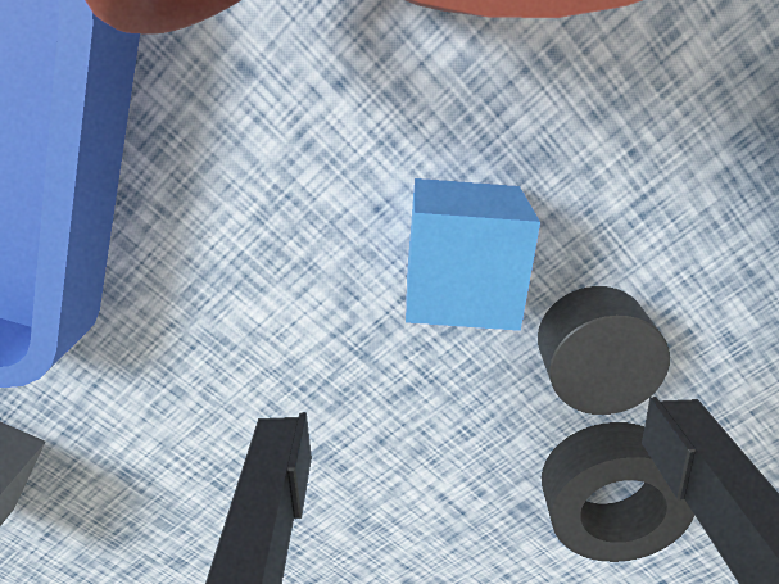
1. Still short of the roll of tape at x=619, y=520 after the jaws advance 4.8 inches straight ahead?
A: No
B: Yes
A: No
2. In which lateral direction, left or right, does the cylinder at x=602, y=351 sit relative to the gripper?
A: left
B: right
B: right
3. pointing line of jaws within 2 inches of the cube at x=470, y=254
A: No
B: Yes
B: Yes
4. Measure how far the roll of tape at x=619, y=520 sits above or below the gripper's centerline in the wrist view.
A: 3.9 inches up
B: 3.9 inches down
B: 3.9 inches down
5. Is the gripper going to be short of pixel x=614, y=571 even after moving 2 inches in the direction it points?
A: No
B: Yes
B: Yes
